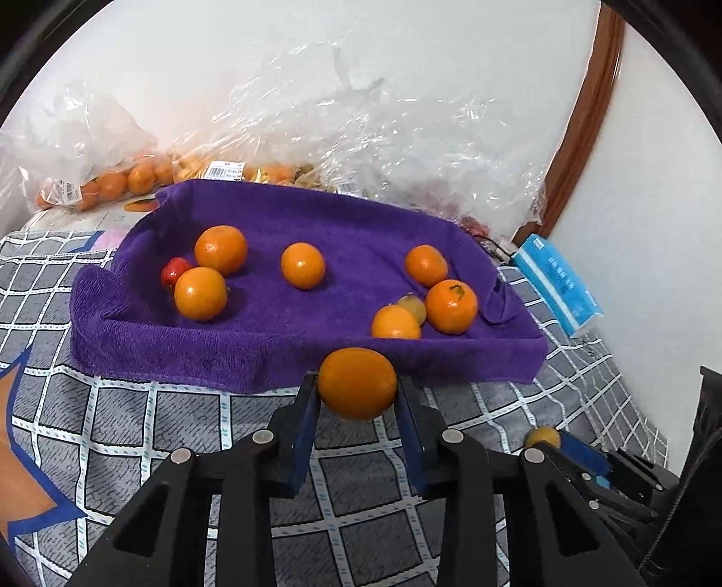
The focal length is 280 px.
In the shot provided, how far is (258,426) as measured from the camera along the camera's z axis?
0.127 metres

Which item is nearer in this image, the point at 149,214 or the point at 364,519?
the point at 364,519

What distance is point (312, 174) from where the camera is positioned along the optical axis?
302mm

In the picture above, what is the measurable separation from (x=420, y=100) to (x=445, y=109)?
3.6 cm

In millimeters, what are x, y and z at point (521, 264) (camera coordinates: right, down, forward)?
(251, -74, 363)

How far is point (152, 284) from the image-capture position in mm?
145

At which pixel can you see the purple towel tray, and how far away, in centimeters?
[253,361], 12.6 centimeters

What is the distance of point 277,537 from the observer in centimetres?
8.9

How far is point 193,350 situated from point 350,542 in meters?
0.116

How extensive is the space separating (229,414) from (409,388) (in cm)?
9.2

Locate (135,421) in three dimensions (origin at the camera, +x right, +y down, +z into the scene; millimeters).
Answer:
(-112, 55, 100)

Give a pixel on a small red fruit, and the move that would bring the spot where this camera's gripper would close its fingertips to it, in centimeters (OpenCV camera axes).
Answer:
(175, 271), offset (-11.8, -6.2, 2.1)

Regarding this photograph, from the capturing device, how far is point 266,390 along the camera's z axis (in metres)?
0.140

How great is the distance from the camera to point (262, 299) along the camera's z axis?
187mm

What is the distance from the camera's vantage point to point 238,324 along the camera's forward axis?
0.165 metres

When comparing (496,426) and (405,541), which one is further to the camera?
(496,426)

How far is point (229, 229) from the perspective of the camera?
184 mm

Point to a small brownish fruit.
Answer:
[413,307]

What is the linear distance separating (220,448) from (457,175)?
0.355 m

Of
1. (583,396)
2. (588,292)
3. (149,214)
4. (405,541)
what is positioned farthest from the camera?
(588,292)
